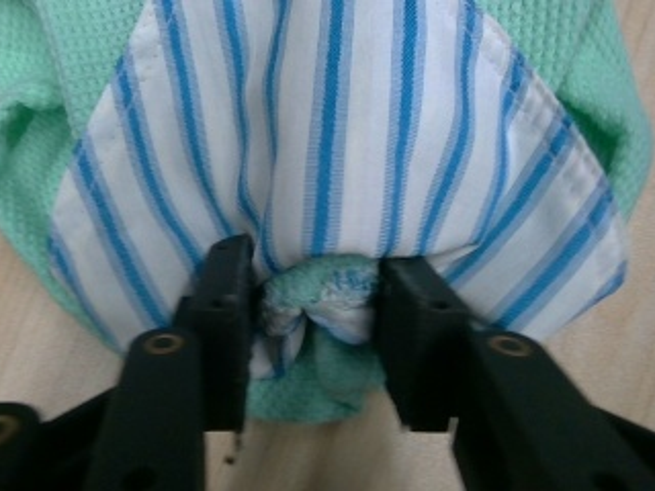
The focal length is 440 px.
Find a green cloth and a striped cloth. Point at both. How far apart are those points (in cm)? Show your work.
Green cloth: at (58, 37), depth ~ 9.7 cm
Striped cloth: at (332, 127), depth ~ 7.8 cm
Offset across the image ~ 6.3 cm
Depth offset = 9.7 - 7.8 = 1.9 cm
Total distance = sqrt(offset across the image**2 + depth offset**2) = sqrt(6.3**2 + 1.9**2) = 6.6 cm
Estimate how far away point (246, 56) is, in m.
0.090
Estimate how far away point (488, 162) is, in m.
0.085
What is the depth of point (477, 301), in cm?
9.1
